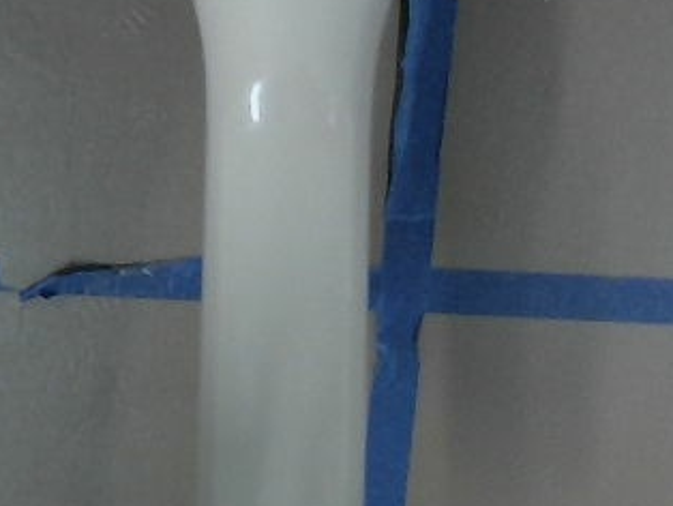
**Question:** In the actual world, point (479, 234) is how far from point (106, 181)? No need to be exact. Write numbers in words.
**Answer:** Three inches.

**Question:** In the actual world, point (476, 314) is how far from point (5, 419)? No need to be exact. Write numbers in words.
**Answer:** Four inches.

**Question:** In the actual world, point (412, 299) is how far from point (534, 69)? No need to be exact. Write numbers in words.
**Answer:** Two inches.

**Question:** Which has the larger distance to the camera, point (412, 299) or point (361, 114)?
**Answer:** Point (412, 299).

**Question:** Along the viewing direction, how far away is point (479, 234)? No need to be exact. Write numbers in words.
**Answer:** Eight inches.

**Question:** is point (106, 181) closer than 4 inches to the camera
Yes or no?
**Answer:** No.

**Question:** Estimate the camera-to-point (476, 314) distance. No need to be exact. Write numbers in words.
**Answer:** Eight inches.

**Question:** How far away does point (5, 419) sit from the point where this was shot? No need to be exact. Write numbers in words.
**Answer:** Eight inches.

